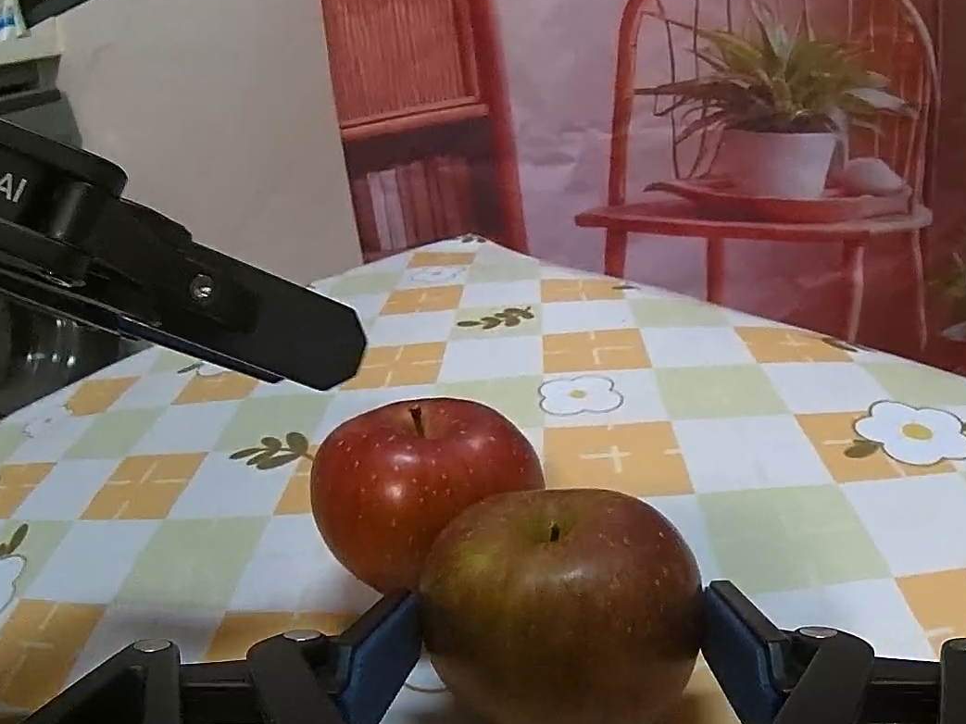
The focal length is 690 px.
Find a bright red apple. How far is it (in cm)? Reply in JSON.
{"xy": [395, 472], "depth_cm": 18.4}
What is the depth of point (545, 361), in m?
0.367
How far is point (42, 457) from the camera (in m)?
0.326
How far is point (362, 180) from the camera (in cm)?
78.0
